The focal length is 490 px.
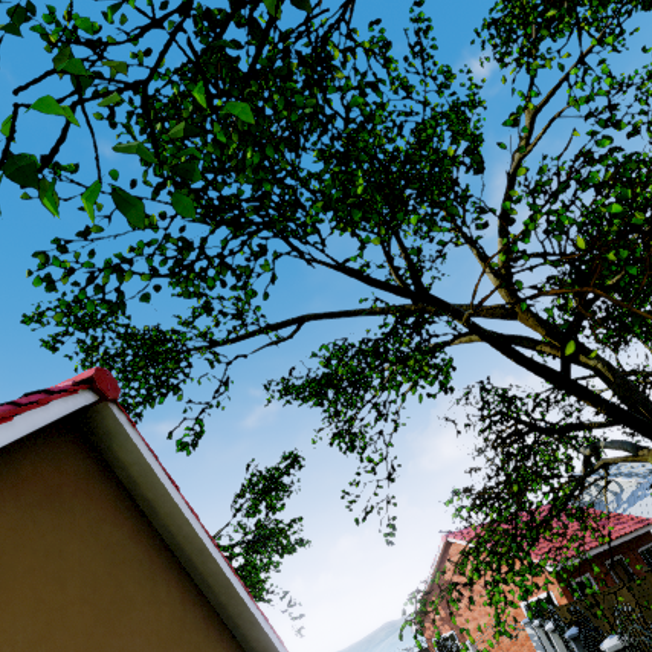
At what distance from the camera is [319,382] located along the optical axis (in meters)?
10.1

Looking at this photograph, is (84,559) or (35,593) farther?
(84,559)

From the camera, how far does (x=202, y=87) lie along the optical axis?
2.12 m

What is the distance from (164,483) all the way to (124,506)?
361 millimetres

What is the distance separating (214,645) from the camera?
4674 millimetres

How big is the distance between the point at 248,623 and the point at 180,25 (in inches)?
208

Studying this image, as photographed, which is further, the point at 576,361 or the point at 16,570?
the point at 576,361

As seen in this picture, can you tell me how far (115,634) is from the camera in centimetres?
349

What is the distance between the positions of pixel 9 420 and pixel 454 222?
10327 mm

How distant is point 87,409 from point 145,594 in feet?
5.14

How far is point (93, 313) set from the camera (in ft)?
38.2

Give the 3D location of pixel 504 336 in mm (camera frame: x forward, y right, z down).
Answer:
(11077, 4062, 223)

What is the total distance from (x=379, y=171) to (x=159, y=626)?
4.38 meters

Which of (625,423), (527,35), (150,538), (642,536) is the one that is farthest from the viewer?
(642,536)

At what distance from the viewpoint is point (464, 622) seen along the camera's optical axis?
85.1 ft

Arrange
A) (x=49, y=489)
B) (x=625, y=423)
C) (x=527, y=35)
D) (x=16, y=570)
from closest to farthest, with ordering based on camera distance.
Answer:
(x=16, y=570)
(x=49, y=489)
(x=625, y=423)
(x=527, y=35)

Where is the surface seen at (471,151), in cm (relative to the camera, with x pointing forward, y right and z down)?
(529, 159, -191)

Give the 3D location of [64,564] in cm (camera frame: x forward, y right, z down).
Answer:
(332, -175, 159)

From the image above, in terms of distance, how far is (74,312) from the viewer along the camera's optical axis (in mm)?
4980

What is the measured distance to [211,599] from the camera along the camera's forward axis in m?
4.92

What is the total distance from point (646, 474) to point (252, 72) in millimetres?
48539

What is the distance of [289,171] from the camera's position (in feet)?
21.7

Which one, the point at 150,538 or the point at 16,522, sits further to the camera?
the point at 150,538
